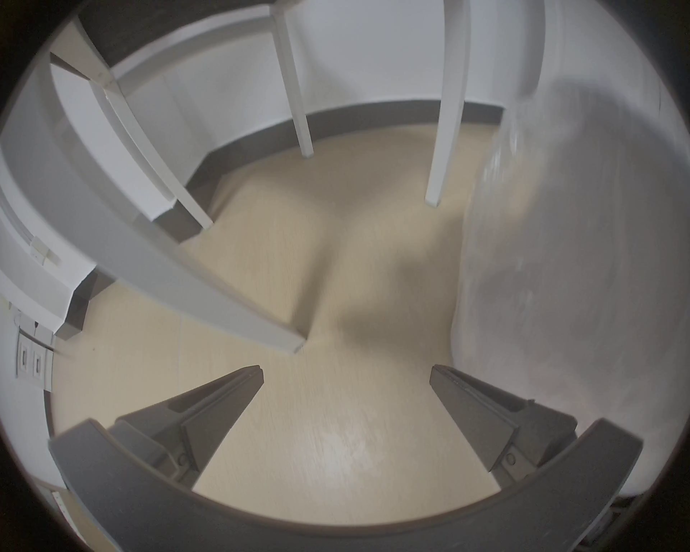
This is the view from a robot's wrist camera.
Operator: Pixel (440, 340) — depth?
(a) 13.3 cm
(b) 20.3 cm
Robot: (b) 20.3 cm
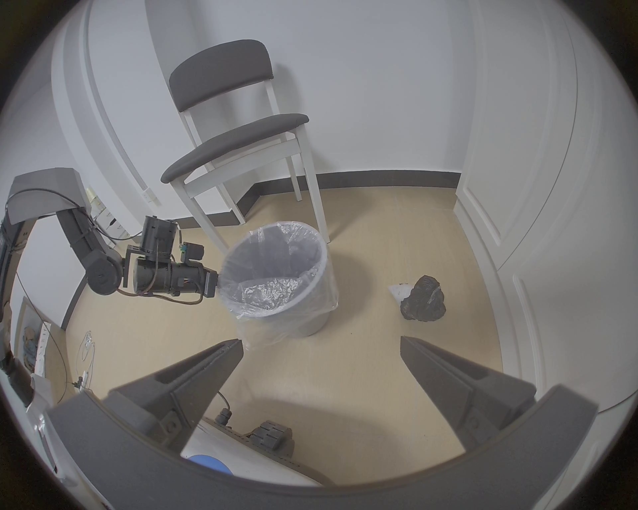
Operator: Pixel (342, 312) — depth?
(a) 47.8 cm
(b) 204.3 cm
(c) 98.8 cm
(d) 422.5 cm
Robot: (a) 47.8 cm
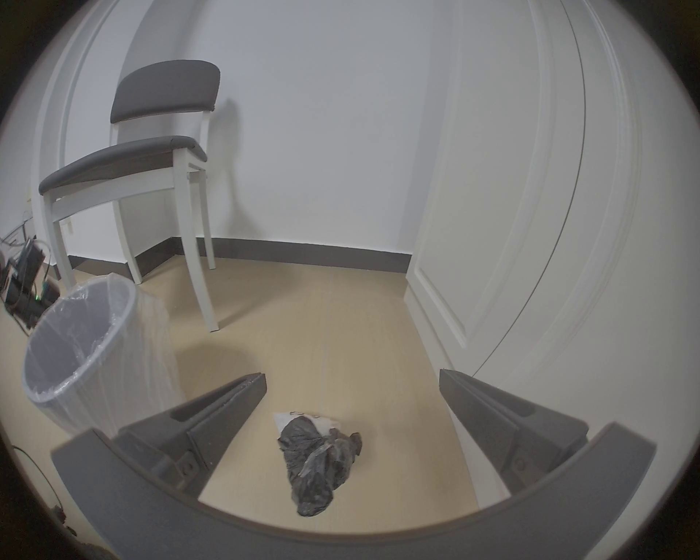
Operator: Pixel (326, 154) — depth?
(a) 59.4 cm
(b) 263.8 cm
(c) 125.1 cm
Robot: (a) 59.4 cm
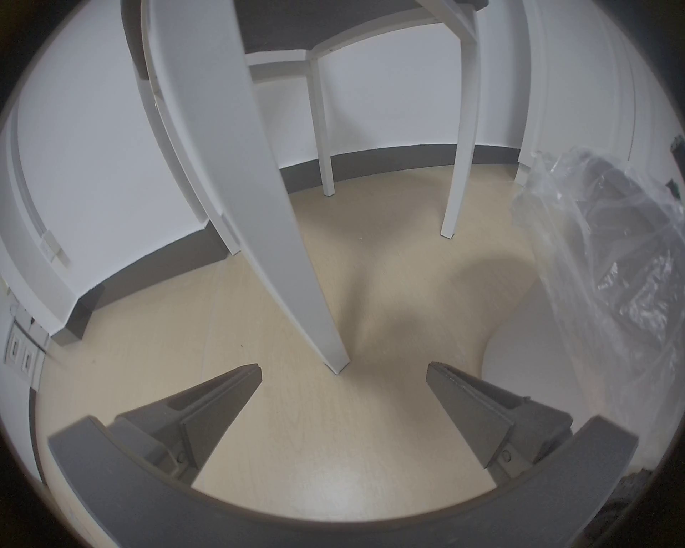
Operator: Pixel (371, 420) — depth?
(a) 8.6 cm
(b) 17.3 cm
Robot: (b) 17.3 cm
